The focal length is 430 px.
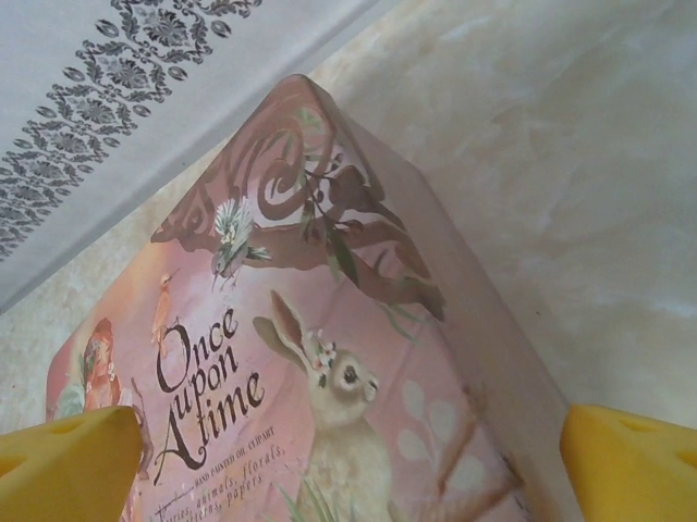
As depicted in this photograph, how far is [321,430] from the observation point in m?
0.117

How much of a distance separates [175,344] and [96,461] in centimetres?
10.1

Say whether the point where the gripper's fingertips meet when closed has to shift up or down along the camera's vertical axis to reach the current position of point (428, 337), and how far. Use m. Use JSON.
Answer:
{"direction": "up", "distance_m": 0.018}

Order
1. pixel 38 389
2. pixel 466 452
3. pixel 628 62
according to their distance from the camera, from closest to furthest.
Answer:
pixel 466 452 → pixel 628 62 → pixel 38 389

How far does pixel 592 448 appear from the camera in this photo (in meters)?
0.083

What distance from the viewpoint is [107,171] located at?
1.491 feet

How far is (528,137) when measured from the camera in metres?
0.189

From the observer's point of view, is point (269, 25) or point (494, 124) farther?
point (269, 25)

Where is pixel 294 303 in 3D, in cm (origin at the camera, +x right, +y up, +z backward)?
(-1.7, -1.2, -13.4)

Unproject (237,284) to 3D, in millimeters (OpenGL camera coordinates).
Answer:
(-40, -7, -157)

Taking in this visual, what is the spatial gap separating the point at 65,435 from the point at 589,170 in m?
0.187

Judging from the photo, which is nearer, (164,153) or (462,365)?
(462,365)

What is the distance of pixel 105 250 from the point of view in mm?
473

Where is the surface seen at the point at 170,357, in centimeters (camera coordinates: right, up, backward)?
(-7.4, -3.8, -17.8)

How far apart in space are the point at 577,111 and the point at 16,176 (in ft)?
1.727

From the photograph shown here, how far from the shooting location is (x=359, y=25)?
0.284 metres

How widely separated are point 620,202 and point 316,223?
116 mm

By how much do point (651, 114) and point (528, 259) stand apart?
0.229ft

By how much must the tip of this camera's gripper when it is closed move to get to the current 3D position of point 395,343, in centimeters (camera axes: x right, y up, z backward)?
(1.1, 1.6, -1.4)

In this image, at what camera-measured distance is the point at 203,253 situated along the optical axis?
0.178 m

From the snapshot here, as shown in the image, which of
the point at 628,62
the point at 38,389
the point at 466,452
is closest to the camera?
the point at 466,452

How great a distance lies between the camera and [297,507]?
0.382 ft

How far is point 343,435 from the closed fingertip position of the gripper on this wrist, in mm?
20

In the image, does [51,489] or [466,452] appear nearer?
[51,489]

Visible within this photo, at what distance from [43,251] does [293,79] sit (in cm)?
59.7

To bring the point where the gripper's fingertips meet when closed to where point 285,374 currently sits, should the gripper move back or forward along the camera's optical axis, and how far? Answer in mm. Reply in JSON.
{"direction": "forward", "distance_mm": 37}

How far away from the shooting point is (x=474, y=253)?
19.3 centimetres
